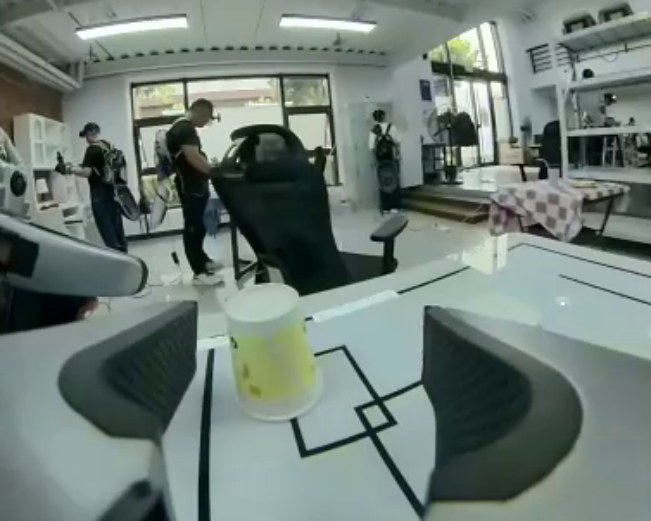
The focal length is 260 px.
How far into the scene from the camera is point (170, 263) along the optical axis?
112.27 inches

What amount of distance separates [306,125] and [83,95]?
12.924 feet

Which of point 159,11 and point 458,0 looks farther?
point 458,0

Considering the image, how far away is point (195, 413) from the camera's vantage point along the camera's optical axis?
7.49 inches

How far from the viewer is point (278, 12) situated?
221.2cm

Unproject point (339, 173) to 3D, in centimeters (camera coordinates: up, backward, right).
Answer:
(162.3, -472.6, 27.5)

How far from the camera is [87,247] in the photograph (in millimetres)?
117

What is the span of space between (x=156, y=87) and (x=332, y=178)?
355.4 cm

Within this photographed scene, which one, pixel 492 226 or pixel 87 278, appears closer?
pixel 87 278

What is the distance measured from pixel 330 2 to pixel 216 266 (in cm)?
328.4

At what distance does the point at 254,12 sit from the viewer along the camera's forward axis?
212.2cm

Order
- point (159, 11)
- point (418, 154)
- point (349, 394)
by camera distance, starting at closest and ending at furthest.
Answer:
point (349, 394)
point (159, 11)
point (418, 154)

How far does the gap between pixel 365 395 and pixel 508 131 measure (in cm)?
721.0

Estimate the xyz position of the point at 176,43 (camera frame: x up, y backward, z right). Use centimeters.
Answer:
(295.9, -251.5, -216.6)

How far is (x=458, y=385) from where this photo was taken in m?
0.080

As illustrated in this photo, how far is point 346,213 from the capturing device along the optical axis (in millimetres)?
4299

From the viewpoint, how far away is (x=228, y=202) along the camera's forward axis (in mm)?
854

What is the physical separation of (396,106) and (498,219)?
12.270ft

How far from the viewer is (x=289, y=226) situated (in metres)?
0.771

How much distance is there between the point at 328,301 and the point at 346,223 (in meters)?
3.439

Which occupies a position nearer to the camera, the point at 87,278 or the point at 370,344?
the point at 87,278

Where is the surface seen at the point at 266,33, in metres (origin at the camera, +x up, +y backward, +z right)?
(3.138, -2.690, -0.822)

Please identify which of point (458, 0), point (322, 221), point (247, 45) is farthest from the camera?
point (247, 45)
